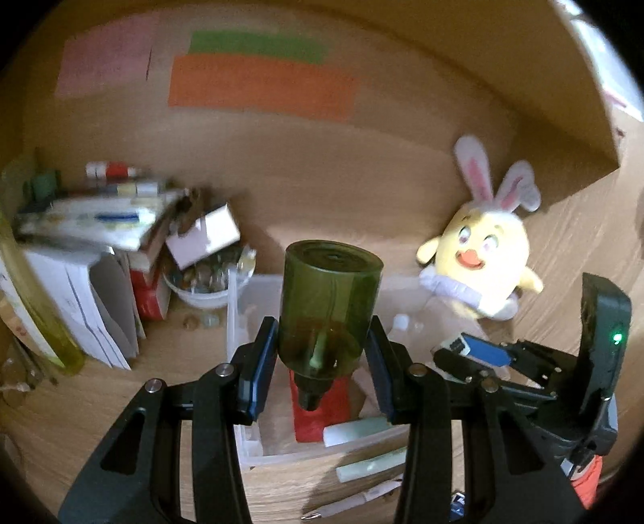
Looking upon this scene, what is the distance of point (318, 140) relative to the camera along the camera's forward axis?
0.26 m

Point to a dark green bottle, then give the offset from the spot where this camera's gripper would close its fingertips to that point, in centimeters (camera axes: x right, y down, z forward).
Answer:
(328,306), offset (0.3, -1.8, -4.3)

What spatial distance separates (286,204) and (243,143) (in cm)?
9.5

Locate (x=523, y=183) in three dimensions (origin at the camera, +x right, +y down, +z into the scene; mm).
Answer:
(327, -125, 285)

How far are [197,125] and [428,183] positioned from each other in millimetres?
320

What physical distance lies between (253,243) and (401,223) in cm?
22.4

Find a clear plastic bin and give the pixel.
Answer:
(242,323)

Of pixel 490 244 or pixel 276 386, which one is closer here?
pixel 276 386

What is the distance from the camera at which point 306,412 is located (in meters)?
0.19

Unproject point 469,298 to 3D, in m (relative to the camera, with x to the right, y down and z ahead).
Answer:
(0.195, 0.050, 0.283)

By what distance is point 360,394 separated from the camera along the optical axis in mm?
216

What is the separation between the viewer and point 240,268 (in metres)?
0.25

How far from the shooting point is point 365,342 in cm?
10.4

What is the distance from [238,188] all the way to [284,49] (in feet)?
0.56

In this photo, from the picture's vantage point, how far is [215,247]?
8.91 inches

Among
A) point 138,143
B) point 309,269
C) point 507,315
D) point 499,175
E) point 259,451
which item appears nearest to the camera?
point 309,269

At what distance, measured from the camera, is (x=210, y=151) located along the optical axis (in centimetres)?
23.6

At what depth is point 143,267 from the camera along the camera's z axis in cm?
18.2

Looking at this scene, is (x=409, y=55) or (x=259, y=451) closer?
(x=259, y=451)
